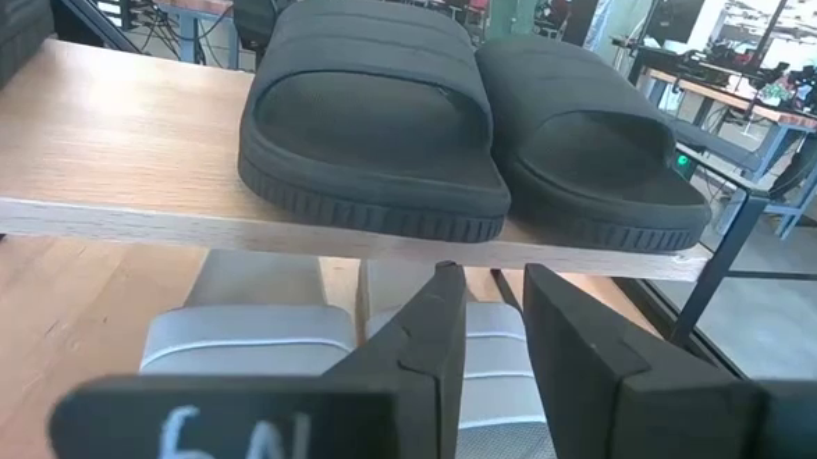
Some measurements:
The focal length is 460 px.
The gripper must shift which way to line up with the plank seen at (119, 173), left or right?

left

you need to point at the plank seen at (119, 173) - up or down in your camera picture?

up

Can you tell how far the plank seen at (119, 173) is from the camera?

0.149 m

